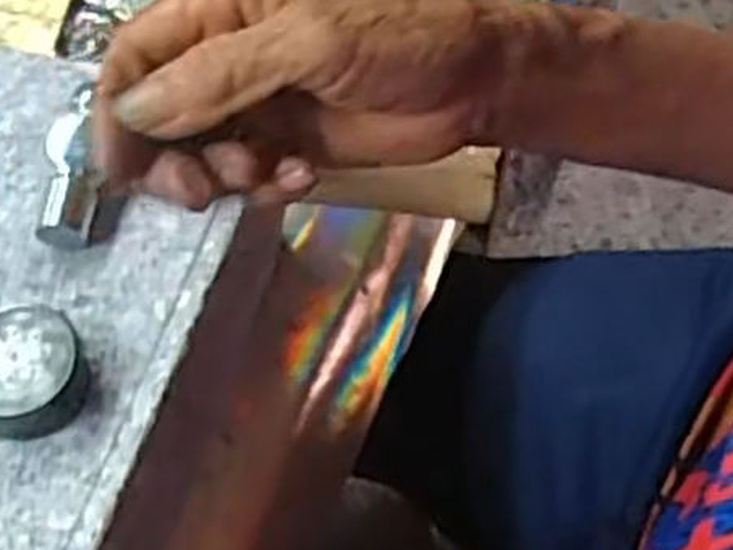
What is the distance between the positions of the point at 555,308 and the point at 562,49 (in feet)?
0.808

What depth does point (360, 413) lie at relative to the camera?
0.499 metres

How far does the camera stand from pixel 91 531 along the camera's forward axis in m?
0.347

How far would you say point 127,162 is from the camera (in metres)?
0.314

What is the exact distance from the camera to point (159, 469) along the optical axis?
1.371ft

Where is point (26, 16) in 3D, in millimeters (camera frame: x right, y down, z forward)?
(-165, -125, 546)

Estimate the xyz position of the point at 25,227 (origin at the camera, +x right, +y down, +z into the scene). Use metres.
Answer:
(-0.119, -0.017, 0.396)

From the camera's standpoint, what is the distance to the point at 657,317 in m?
0.525

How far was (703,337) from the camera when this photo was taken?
507 millimetres

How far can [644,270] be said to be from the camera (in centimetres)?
56.0

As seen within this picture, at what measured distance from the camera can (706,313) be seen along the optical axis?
51.7cm

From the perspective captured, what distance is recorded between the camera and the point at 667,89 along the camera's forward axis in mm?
354

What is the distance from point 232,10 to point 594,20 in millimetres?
107

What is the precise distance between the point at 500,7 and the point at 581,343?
0.242 m

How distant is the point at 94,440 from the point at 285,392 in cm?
11.9

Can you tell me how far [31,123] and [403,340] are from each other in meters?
0.188

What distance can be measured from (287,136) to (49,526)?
13.6cm

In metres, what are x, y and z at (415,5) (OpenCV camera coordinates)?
(0.013, -0.073, 0.308)
